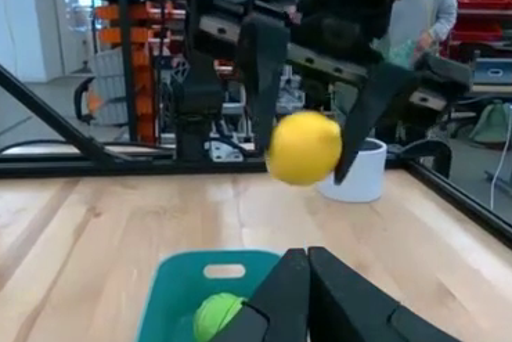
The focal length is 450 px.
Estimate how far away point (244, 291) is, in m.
0.382
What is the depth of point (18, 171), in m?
0.674
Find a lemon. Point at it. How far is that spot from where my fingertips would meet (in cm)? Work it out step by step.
Where the fingertips would meet: at (303, 264), depth ≈ 10.9 cm
Lemon: at (303, 154), depth ≈ 25.1 cm
Forward = object depth - fingertip depth = 25.1 - 10.9 = 14.2 cm
Right of the fingertips ≈ 1.4 cm
Down from the fingertips ≈ -3.7 cm
Straight-line distance = √(forward² + right² + down²) = √(14.2² + 1.4² + (-3.7)²) = 14.7 cm
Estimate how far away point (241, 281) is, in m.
0.380
